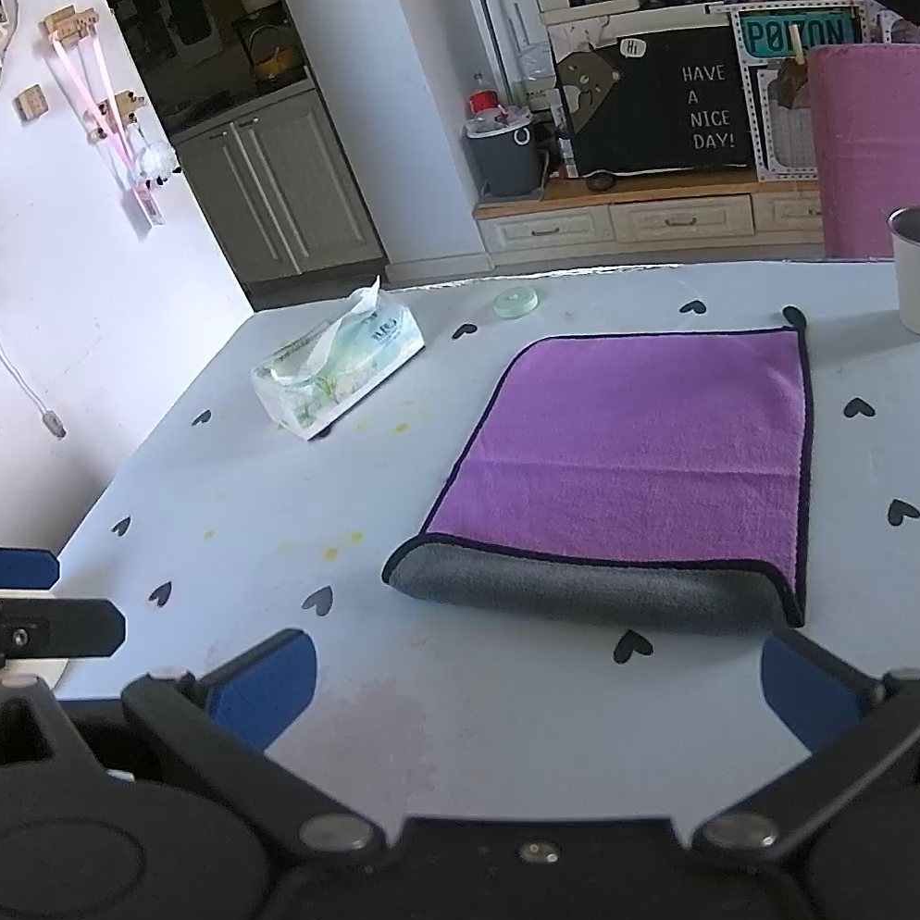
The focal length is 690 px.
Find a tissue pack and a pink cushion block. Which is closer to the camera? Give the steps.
Tissue pack: pixel (331, 366), depth ≈ 69.0 cm
Pink cushion block: pixel (912, 124), depth ≈ 151.6 cm
Depths: 69.0 < 151.6
Closer: tissue pack
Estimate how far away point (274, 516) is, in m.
0.62
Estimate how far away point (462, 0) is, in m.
2.19
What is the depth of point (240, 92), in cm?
245.7
